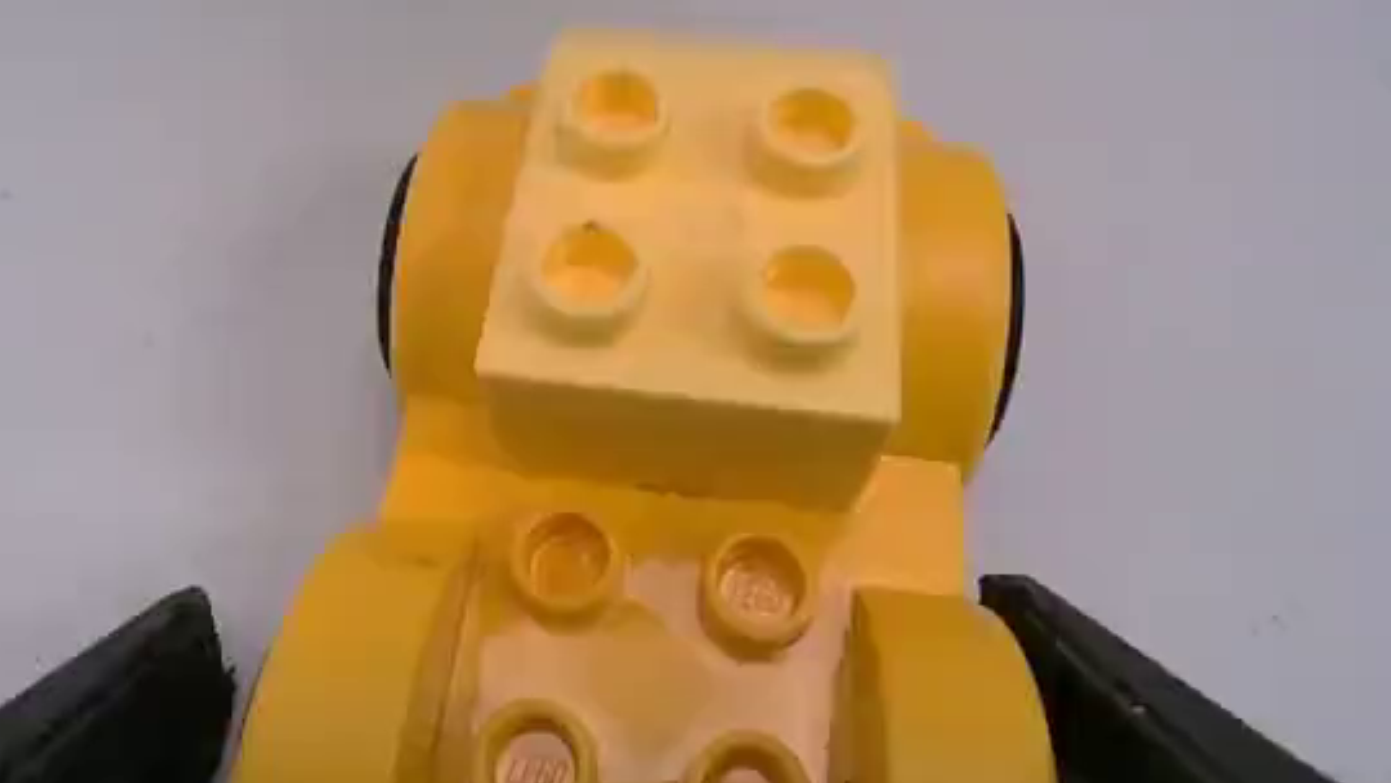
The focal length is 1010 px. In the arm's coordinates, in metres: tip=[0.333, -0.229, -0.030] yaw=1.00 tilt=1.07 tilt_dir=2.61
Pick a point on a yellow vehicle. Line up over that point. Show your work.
Yellow vehicle: at (686, 423)
Where the gripper would land: (598, 640)
Offset right in the image ≈ 0.009 m
Offset up in the image ≈ 0.008 m
Image right, in the arm's axes = (cos(yaw), sin(yaw)) = (cos(1.00), sin(1.00)) = (0.540, 0.841)
Image up, in the arm's axes = (-sin(yaw), cos(yaw)) = (-0.841, 0.540)
Move = offset right * image right + offset up * image up = 0.009 * (0.540, 0.841) + 0.008 * (-0.841, 0.540) = (-0.002, 0.012) m
Goal = tip + move = (0.333, -0.229) + (-0.002, 0.012) = (0.331, -0.217) m
Distance to move = sqrt((-0.002)^2 + 0.012^2) = 0.012 m
Lined up already (within 0.02 m)? 0.012 < 0.02, so yes
